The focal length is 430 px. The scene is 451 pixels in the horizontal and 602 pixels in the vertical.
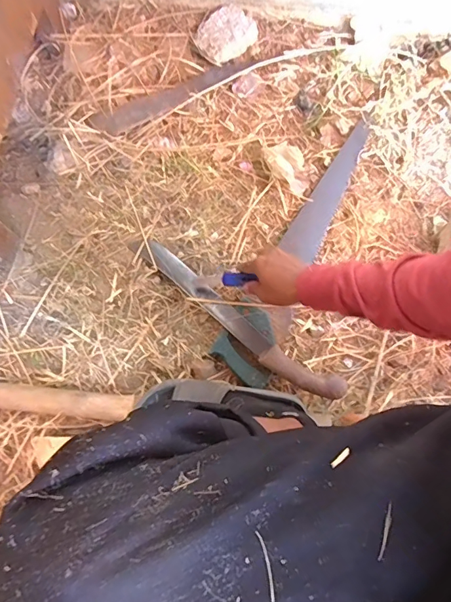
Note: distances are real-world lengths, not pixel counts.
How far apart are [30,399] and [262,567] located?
535 mm

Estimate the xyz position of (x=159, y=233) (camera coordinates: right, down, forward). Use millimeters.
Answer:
(-112, -115, 739)

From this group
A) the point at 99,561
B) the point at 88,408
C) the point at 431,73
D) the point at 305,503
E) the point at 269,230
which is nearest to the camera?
the point at 99,561

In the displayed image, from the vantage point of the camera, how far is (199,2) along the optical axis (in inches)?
33.01

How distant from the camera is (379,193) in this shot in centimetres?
75.7

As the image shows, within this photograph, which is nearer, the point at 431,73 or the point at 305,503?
the point at 305,503

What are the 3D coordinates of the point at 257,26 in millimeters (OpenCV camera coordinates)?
(60, -521, 826)

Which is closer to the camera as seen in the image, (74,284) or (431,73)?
(74,284)

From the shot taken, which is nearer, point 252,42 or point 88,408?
point 88,408

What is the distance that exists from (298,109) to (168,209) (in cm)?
30.8

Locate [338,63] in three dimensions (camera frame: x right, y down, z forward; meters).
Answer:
(0.212, -0.444, 0.815)

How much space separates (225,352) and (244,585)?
1.534ft

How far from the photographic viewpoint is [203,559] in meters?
0.224

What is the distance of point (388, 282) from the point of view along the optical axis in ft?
1.450

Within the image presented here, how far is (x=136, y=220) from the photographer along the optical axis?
29.03 inches

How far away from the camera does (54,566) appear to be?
0.669 feet

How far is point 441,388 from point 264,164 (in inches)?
18.94

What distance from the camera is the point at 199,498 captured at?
0.801 feet

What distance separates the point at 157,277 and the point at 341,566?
1.791ft

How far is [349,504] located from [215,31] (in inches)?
32.58

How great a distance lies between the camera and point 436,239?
2.452ft

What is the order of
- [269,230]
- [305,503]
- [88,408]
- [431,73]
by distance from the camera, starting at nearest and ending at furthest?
[305,503] → [88,408] → [269,230] → [431,73]

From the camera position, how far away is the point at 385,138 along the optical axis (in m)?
0.749
